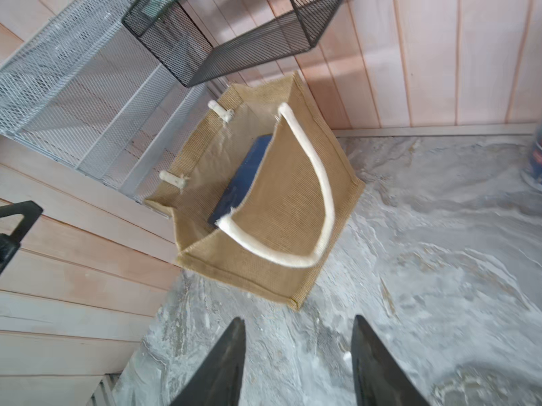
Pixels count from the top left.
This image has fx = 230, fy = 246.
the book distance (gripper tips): 35cm.
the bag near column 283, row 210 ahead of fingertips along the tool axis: 22cm.
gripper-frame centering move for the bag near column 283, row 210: Left 3cm and down 7cm.
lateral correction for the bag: Left.
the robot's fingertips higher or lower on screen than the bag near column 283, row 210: Lower.
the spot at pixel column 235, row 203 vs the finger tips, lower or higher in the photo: Higher.
